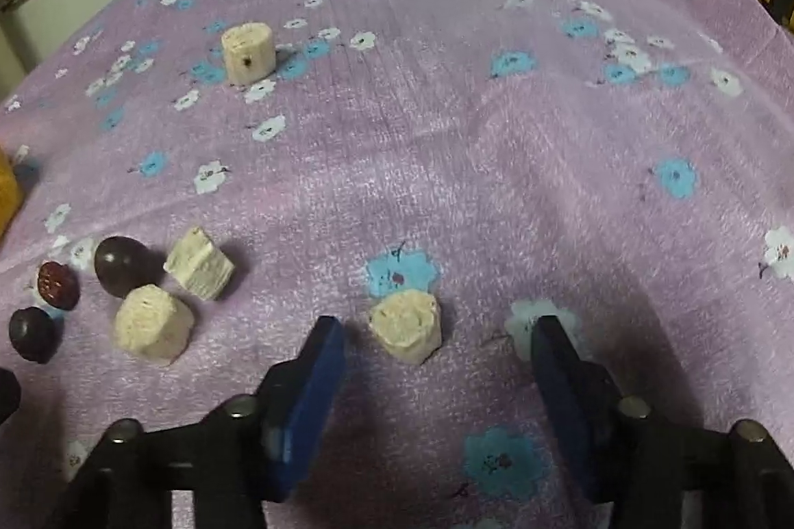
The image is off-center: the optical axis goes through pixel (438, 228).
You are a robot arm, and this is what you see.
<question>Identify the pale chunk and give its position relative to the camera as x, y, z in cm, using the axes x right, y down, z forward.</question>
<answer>(-0.8, 2.8, 11.3)</answer>
